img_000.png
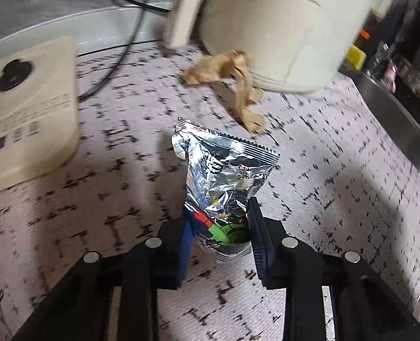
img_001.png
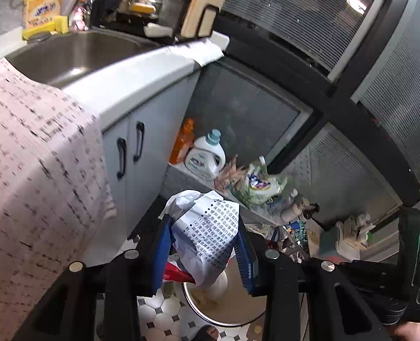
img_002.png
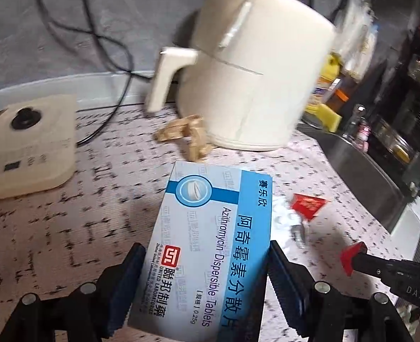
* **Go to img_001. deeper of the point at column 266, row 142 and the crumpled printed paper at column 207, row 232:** the point at column 266, row 142
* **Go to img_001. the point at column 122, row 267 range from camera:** 6.4 cm
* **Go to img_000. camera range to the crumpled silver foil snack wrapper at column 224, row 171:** 12.3 cm
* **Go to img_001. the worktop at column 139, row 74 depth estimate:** 29.3 cm
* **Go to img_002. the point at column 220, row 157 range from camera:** 33.8 cm
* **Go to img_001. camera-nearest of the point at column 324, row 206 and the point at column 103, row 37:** the point at column 103, row 37
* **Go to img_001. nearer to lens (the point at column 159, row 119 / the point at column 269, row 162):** the point at column 159, row 119
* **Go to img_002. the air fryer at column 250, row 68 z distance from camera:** 26.3 cm
